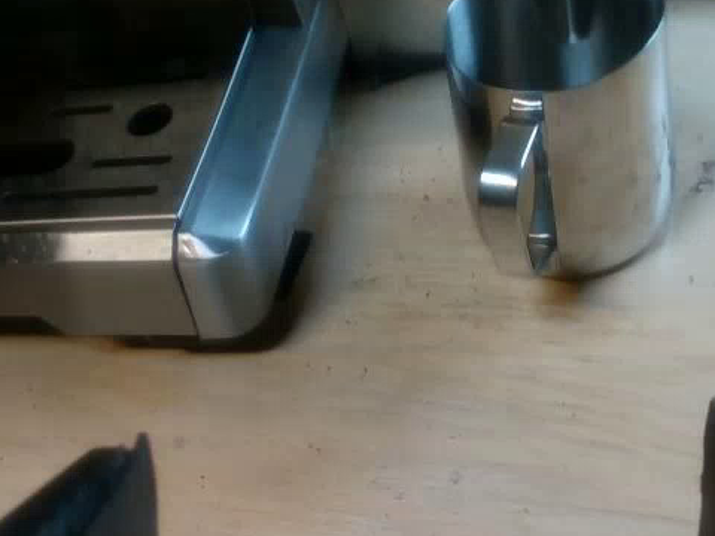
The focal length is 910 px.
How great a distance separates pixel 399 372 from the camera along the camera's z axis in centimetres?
32.9

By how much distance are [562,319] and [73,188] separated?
186 mm

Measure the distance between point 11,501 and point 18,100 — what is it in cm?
16.8

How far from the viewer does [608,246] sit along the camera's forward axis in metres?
0.322

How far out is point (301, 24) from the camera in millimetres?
386

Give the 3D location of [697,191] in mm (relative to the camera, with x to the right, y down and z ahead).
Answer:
(132, -30, 350)

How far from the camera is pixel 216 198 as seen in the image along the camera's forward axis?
33.0 cm

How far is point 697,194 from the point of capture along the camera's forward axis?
0.349 meters

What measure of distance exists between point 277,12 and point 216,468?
18.8 centimetres

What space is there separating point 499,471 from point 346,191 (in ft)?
0.508

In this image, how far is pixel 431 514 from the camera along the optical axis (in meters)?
0.289

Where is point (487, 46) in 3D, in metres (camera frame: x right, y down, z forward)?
(0.045, -0.076, 0.316)

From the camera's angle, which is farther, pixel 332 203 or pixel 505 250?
pixel 332 203

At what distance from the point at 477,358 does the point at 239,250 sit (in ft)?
0.303

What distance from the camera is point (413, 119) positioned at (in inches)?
16.50

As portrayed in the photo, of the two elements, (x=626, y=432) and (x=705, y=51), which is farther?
(x=705, y=51)

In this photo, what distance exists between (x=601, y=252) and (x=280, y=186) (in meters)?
0.122

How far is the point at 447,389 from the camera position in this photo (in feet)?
1.045

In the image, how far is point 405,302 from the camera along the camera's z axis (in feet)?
1.146

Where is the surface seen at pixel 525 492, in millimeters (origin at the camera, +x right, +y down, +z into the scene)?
(53, 72, 285)
